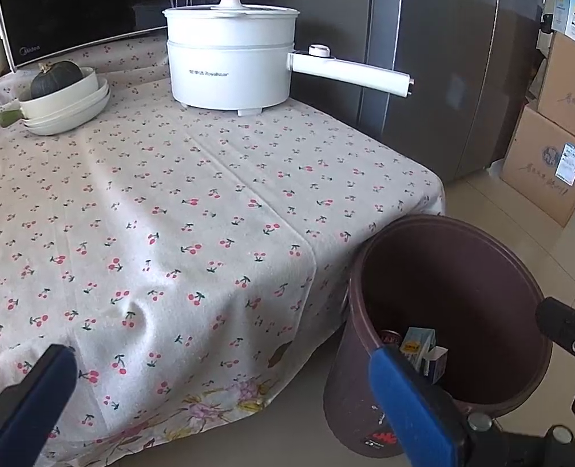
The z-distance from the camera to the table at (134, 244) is 31 cm.
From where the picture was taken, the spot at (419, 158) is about 78 cm away.
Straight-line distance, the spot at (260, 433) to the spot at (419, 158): 67 cm.
